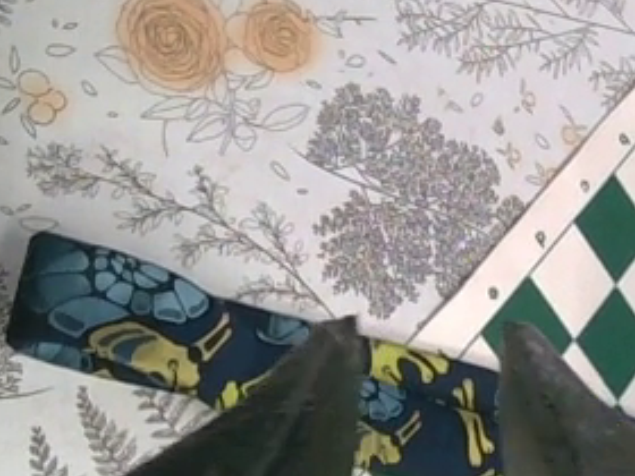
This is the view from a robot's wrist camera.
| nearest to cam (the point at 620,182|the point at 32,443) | The point at 32,443. |
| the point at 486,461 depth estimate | 366 millimeters. |
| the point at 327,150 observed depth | 371 millimeters. |
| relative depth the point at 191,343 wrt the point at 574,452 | 211 millimeters. |
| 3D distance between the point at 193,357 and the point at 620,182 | 235 millimeters. |
